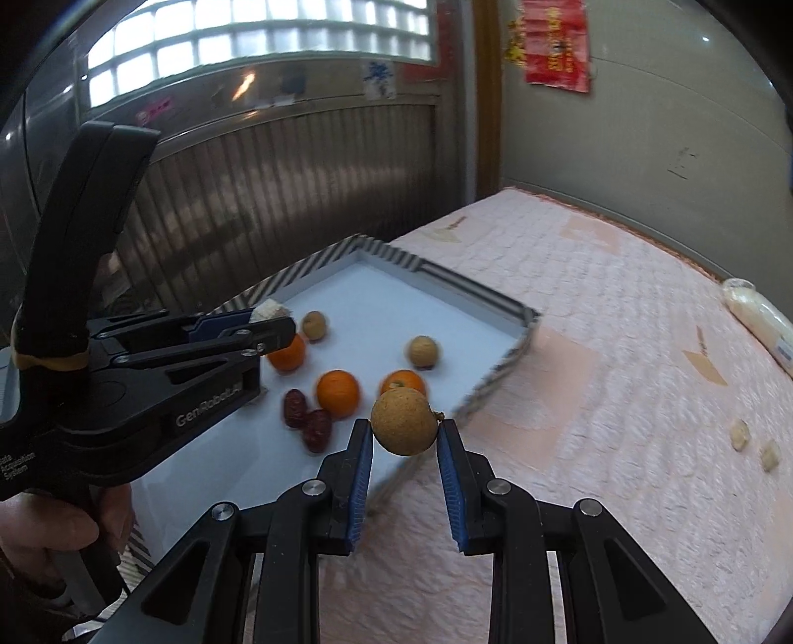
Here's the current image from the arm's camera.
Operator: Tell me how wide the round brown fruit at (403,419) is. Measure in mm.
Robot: 23 millimetres
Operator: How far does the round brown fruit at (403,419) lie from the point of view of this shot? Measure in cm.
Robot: 10.8 centimetres
